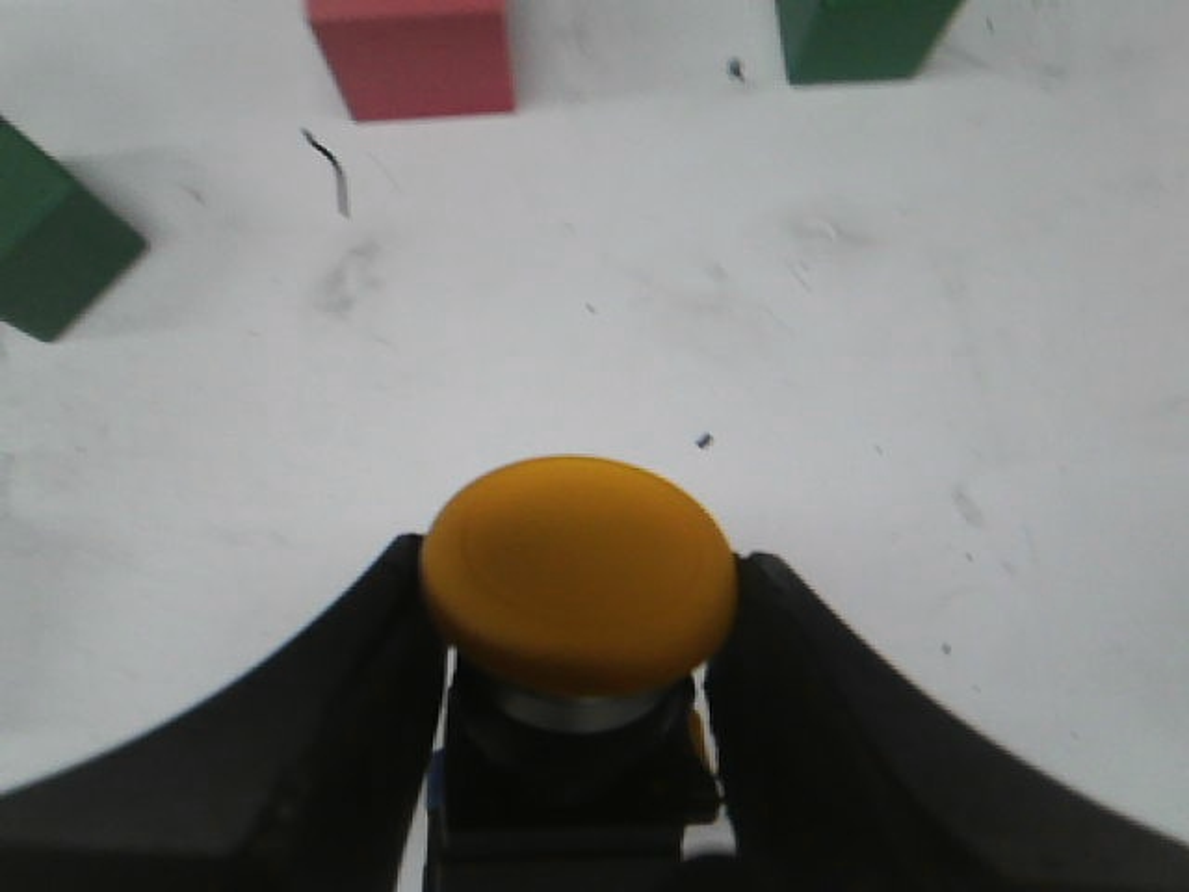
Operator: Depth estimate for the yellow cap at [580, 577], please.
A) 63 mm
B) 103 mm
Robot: B) 103 mm
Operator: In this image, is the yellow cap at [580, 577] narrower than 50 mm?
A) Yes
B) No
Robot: A) Yes
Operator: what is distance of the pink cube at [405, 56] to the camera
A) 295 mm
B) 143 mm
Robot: A) 295 mm
